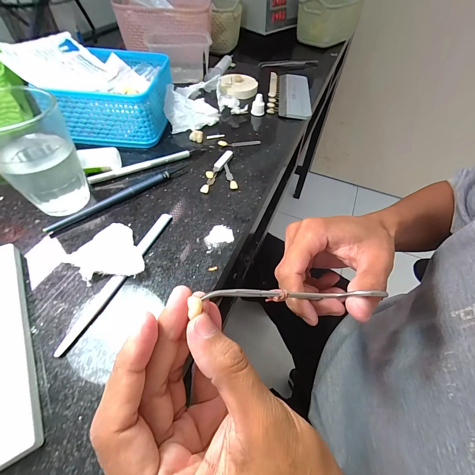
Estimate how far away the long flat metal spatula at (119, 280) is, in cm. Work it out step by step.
Endpoints: (170, 214), (55, 357)
True span ≈ 15.3 cm
Span in pixels = √((170 - 55)² + (357 - 214)²) = 184 px
Focal length ≈ 260 px
Distance from the camera = focal length · true span / span in pixels = 260 · 15.3 / 184 = 21.6 cm
